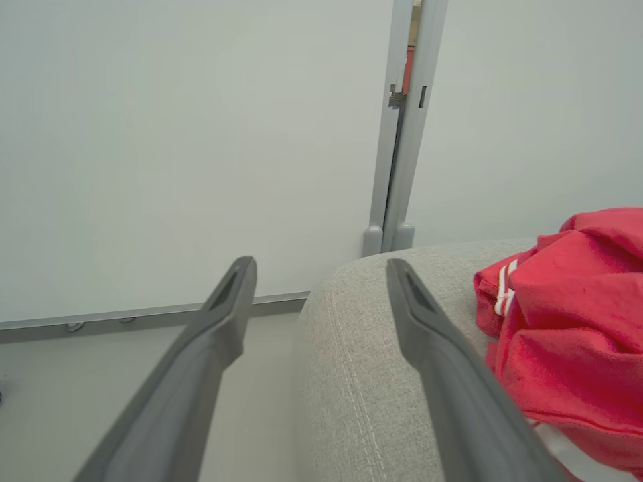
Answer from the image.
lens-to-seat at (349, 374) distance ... 274 mm
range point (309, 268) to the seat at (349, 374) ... 425 mm
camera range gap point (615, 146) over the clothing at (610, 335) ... 533 mm
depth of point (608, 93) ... 607 mm
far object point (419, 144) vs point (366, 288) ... point (419, 144)
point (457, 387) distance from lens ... 67 mm
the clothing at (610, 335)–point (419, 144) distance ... 507 mm
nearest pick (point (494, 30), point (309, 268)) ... point (494, 30)
